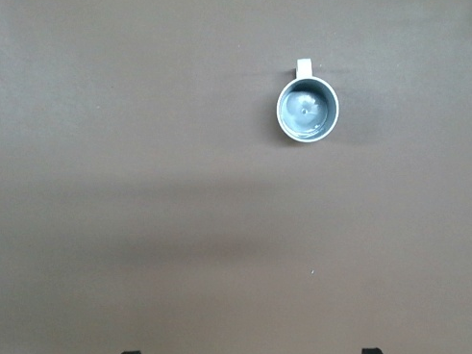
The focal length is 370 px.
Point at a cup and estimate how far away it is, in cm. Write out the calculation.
Location: (309, 107)
Edges: (292, 138), (322, 79)
Apparent size = √((322 − 292)² + (138 − 79)²) = 66 px
True size ≈ 9.7 cm
Depth = focal length × true size / apparent size = 370 × 9.7 / 66 = 54.4 cm
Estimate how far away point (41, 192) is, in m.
0.620
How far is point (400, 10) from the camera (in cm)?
53.8
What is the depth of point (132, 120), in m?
0.587
